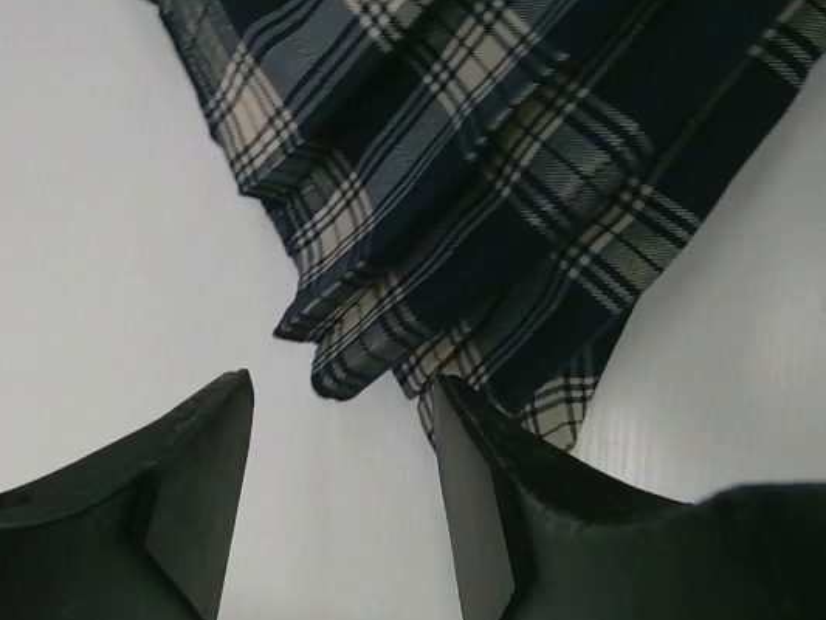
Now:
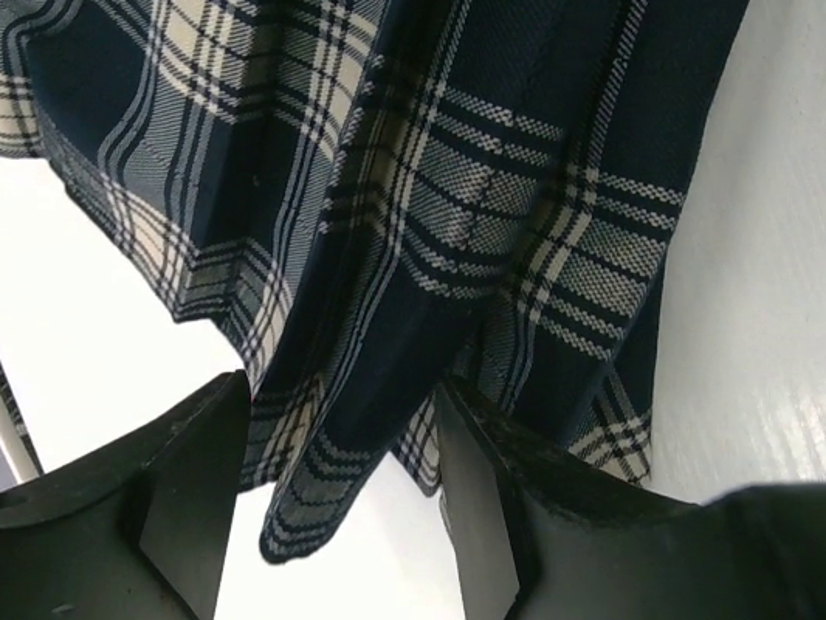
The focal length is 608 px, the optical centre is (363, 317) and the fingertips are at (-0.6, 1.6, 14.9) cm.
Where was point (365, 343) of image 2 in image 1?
[456, 251]
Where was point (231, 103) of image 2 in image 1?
[393, 36]
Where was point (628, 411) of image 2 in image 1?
[588, 370]
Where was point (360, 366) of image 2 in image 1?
[447, 266]
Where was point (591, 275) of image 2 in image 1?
[624, 255]
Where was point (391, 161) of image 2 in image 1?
[517, 129]
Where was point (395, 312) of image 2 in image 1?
[494, 234]
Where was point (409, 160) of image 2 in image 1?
[539, 132]
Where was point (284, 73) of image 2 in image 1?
[428, 30]
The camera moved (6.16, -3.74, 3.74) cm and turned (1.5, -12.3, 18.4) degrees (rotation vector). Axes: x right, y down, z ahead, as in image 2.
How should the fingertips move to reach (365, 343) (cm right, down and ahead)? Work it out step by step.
Same point in image 1: (456, 251)
Lens distortion: small
With the camera's turn undone = (456, 251) rotated by (-1.5, 12.3, -18.4) degrees = (568, 215)
Shift in x = 568 − 365 = 203 px
Pixels from centre = 568 − 363 = 205 px
Depth = (focal length × move right − pixels from centre × move ahead) / shift = (608 × 6.16 − 205 × 3.74) / 203 = (3745.28 − 766.7) / 203 = 2978.58 / 203 = 14.7 cm
Right of the camera = (x − centre x) × depth / focal length = (365 − 363) × 14.7 / 608 = 0.0 cm
Down from the camera = (y − centre y) × depth / focal length = (343 − 317) × 14.7 / 608 = 0.6 cm
Offset = (right, down, depth) − fingertips = (0.0, 0.6, 14.7) − (-0.6, 1.6, 14.9) = (0.6, -1.0, -0.2) cm
If I closed now, would that point be between the fingertips? maybe
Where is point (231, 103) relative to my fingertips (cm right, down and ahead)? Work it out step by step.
Same point in image 1: (393, 36)
Lens distortion: small
With the camera's turn undone = (393, 36) rotated by (-1.5, 12.3, -18.4) degrees = (434, 34)
Shift in x = 434 − 231 = 203 px
Pixels from centre = 434 − 363 = 71 px
Depth = (focal length × move right − pixels from centre × move ahead) / shift = (608 × 6.16 − 71 × 3.74) / 203 = (3745.28 − 265.54) / 203 = 3479.74 / 203 = 17.1 cm
Right of the camera = (x − centre x) × depth / focal length = (231 − 363) × 17.1 / 608 = -3.7 cm
Down from the camera = (y − centre y) × depth / focal length = (103 − 317) × 17.1 / 608 = -6.0 cm
Offset = (right, down, depth) − fingertips = (-3.7, -6.0, 17.1) − (-0.6, 1.6, 14.9) = (-3.1, -7.6, 2.2) cm
If I closed now, would that point be between the fingertips? no
